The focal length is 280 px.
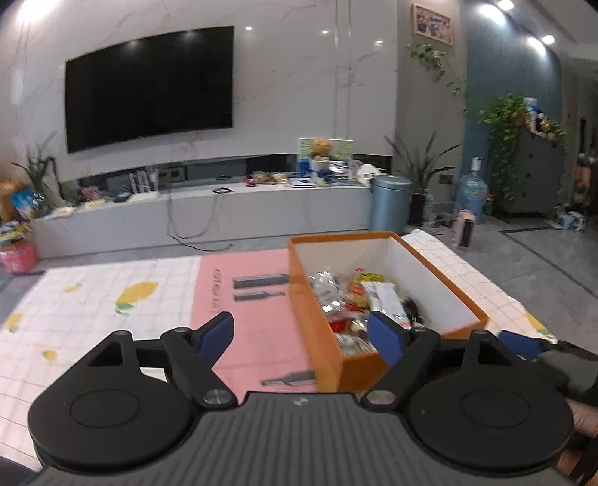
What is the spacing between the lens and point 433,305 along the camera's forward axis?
42.7 centimetres

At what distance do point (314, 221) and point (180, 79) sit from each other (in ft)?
4.284

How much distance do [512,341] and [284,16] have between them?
2.110 m

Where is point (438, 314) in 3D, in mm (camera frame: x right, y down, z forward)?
(228, 107, 414)

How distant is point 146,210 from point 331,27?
1.789m

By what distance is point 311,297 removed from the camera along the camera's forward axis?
14.11 inches

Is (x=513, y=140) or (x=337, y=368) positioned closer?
(x=337, y=368)

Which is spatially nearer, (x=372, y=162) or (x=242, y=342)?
(x=242, y=342)

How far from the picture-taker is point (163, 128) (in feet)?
4.948

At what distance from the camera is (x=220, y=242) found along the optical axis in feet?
5.739

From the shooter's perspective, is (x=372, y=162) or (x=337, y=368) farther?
(x=372, y=162)

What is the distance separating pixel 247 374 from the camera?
37.1 cm

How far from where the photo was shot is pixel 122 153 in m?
1.585

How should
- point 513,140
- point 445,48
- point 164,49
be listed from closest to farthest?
1. point 164,49
2. point 445,48
3. point 513,140

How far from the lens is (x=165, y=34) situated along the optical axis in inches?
47.74

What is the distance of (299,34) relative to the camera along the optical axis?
4.920ft

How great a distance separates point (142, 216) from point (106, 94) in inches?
35.43

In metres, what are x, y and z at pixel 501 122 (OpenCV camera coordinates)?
(1.920, -1.223, 1.943)

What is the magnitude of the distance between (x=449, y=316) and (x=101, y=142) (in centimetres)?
205.9

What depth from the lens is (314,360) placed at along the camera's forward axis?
0.368 metres

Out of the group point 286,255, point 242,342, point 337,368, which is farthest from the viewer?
point 286,255

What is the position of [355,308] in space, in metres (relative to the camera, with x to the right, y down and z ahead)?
(0.099, 0.103, 0.484)

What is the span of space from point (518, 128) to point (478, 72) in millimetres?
655
